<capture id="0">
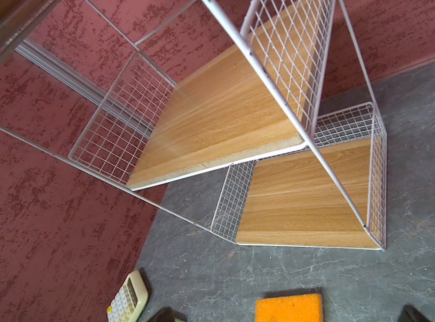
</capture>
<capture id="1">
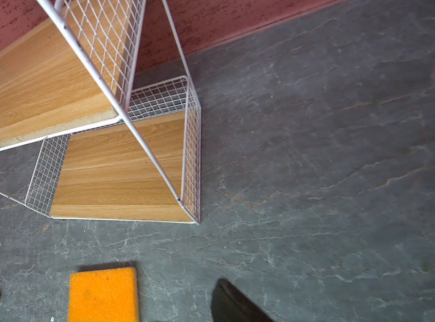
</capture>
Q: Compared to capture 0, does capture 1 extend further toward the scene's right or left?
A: Right.
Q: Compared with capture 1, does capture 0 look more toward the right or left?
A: Left.
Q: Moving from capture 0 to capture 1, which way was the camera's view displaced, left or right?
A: Right.
